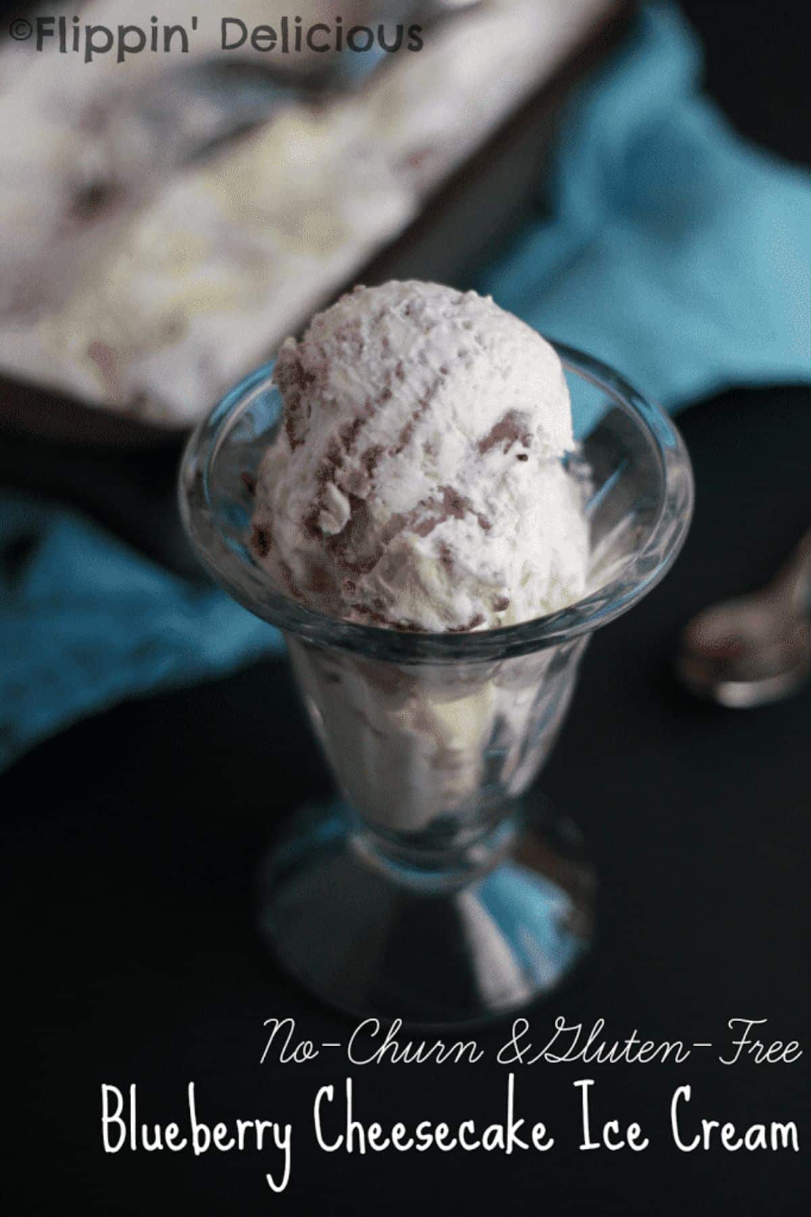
How wide should I open the fingers to get around the ice cream sundae glass? [meters] 0.080 meters
0.1 meters: is the scoop of ice cream wider than that? No
Next: overall length of the glass pedestal base. [meters] 0.074 meters
Which is at a greater distance from the camera, the glass pedestal base or the ice cream sundae glass? The glass pedestal base
